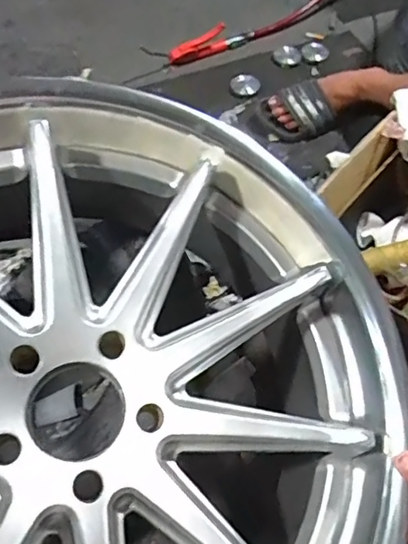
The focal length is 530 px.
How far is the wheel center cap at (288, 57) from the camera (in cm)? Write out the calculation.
Endpoints: (271, 56), (301, 56)
True span ≈ 6.4 cm
Apparent span = 301 − 271 = 30 px
Distance = focal length × true span / apparent span = 530 × 6.4 / 30 = 113.1 cm
